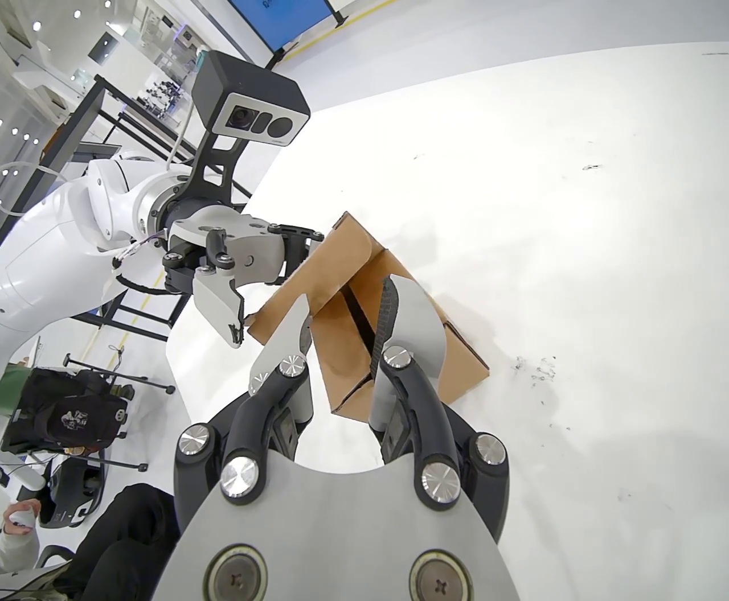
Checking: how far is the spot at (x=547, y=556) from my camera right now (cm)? 12.9 cm
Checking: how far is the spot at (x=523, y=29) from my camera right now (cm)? 123.5 cm
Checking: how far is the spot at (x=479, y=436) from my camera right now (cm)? 7.0 cm
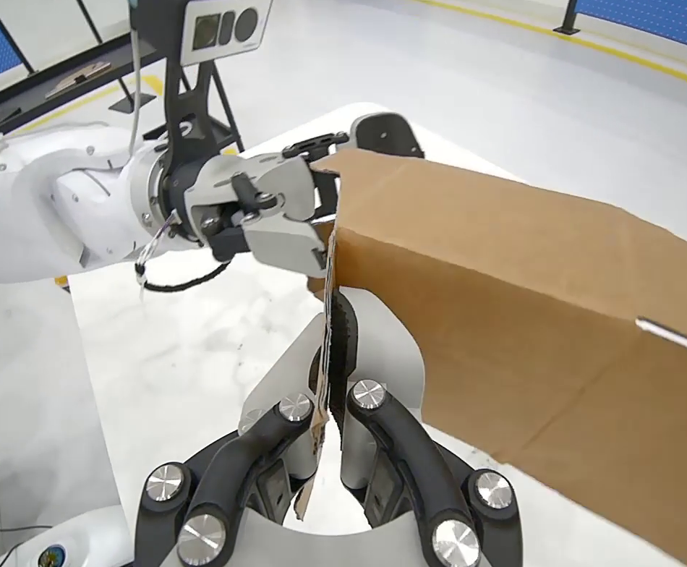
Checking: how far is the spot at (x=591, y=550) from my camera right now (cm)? 22.3 cm
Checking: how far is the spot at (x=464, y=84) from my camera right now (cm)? 201.0 cm
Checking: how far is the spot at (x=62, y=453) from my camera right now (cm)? 90.7 cm
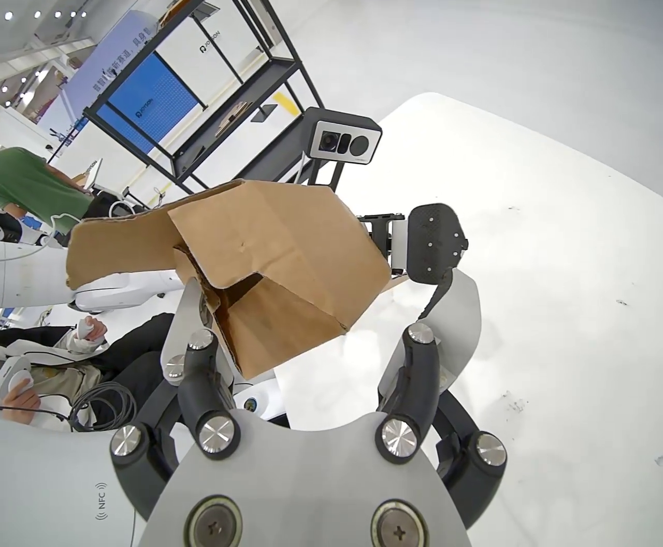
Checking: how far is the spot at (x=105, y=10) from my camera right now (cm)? 317.2 cm
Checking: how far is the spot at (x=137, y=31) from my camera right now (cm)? 309.5 cm
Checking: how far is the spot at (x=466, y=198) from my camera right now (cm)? 39.4 cm
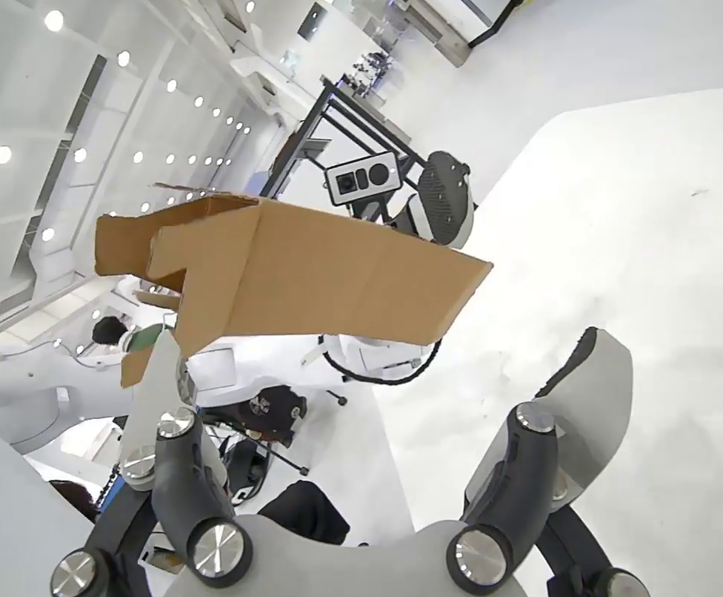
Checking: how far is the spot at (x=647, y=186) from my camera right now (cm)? 36.7 cm
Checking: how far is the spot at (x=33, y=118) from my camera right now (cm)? 308.7 cm
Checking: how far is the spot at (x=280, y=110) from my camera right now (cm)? 533.1 cm
